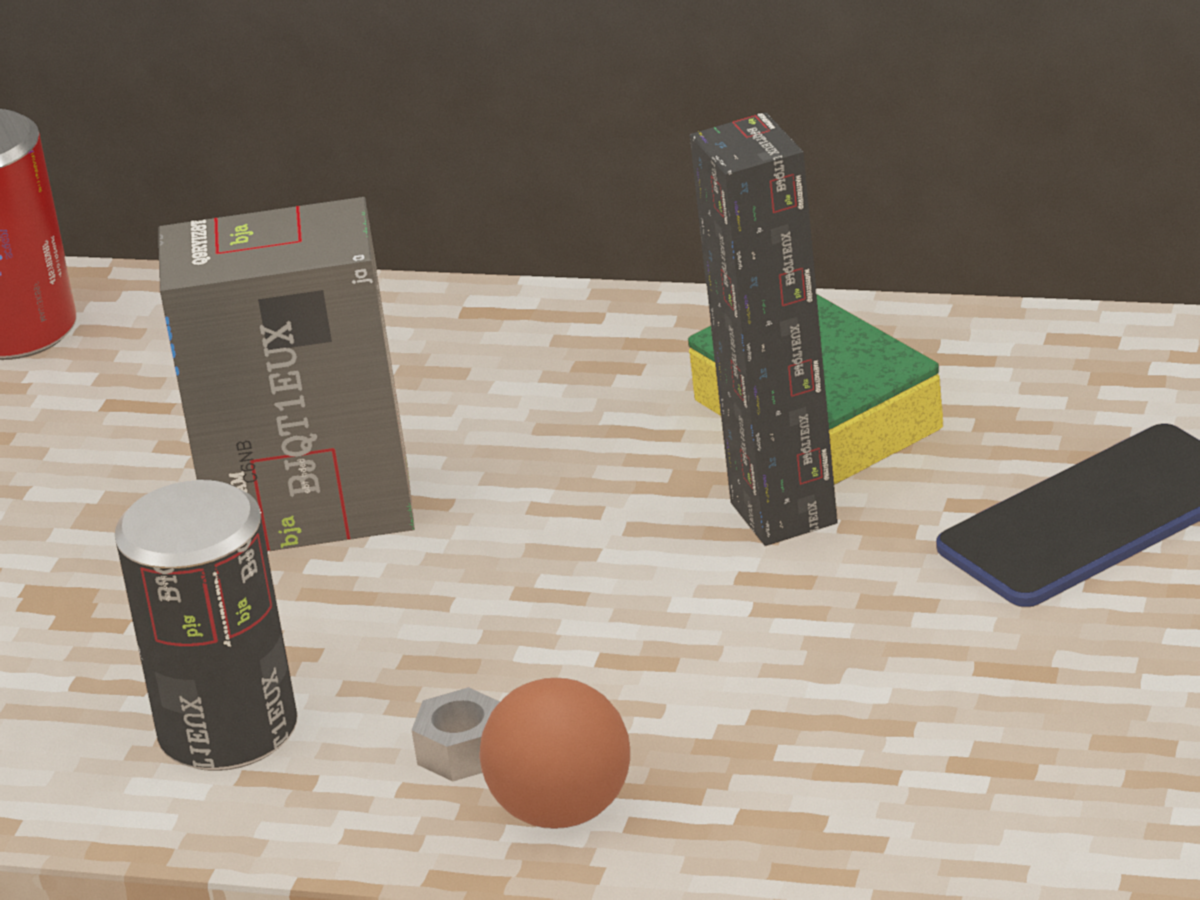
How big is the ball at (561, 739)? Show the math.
Real size ≈ 6.5 cm
Endpoints: (521, 820), (588, 686)
Apparent size = √((588 - 521)² + (820 - 686)²) = 150 px
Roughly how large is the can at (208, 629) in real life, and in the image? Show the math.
Real size ≈ 13.4 cm
Endpoints: (179, 482), (236, 768)
Apparent size = √((236 - 179)² + (768 - 482)²) = 292 px
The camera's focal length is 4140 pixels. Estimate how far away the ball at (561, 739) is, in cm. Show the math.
Distance = focal length · real size / apparent size = 4140 · 6.5 / 150 = 179.4 cm
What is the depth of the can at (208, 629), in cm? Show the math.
Distance = focal length · real size / apparent size = 4140 · 13.4 / 292 = 190.0 cm
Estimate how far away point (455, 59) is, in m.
2.386
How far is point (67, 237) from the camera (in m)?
2.530
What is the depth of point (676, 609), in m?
1.967
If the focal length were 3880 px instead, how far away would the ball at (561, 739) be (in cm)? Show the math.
Distance = focal length · real size / apparent size = 3880 · 6.5 / 150 = 168.1 cm
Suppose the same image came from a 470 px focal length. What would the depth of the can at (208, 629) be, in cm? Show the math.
Distance = focal length · real size / apparent size = 470 · 13.4 / 292 = 21.6 cm
